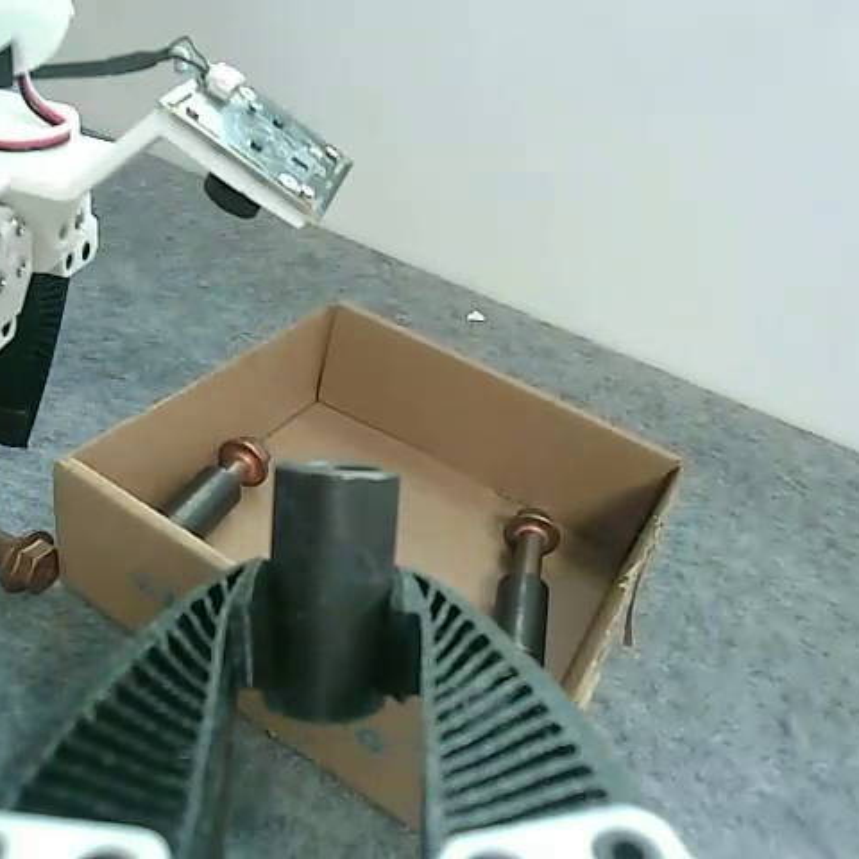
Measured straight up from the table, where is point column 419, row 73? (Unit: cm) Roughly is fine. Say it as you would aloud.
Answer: eleven centimetres
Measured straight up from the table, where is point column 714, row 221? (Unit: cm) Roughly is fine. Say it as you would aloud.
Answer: nine centimetres
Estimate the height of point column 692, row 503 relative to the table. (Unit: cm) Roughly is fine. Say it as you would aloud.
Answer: zero centimetres
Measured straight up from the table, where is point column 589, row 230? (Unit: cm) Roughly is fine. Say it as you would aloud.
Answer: six centimetres
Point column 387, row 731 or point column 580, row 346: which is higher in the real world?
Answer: point column 387, row 731
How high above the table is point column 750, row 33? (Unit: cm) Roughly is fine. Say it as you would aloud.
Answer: seventeen centimetres
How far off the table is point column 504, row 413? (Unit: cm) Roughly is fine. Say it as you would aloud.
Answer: four centimetres
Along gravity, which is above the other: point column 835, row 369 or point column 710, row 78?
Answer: point column 710, row 78
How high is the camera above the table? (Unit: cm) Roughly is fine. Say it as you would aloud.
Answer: twenty-one centimetres
